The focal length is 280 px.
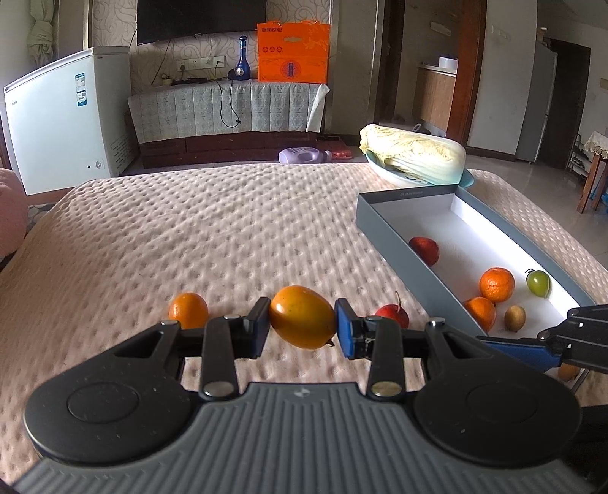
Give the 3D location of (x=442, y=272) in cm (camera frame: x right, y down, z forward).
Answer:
(14.9, 3.7, 27.7)

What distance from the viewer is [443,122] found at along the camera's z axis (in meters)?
2.69

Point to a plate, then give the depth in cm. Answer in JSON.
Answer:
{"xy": [387, 173], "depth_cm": 42.0}

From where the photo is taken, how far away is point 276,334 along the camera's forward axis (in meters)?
0.21

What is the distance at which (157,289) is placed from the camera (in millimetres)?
244

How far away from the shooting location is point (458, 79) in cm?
211.6

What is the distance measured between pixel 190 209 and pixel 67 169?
1.68 metres

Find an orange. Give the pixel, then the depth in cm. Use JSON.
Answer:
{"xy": [189, 309], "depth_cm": 20.0}

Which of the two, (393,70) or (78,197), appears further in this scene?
(393,70)

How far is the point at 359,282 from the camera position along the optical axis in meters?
0.27

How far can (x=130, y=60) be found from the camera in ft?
4.91

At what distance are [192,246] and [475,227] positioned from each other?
0.37 meters

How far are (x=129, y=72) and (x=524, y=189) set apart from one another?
10.797ft

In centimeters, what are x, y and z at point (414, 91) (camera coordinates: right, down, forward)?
(143.1, -188.1, 310.2)

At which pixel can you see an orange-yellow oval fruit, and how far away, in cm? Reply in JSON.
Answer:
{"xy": [302, 317], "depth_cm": 13.0}

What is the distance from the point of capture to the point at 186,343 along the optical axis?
0.295 ft

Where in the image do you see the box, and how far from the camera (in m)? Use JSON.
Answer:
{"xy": [391, 235], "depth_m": 0.272}

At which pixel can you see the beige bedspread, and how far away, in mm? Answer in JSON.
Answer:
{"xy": [209, 235], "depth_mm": 320}

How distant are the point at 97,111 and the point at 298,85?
46.74 inches

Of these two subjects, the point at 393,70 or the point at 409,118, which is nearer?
the point at 393,70

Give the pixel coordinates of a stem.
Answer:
(399, 300)

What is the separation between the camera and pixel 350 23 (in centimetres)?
161.6

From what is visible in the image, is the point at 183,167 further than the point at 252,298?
Yes
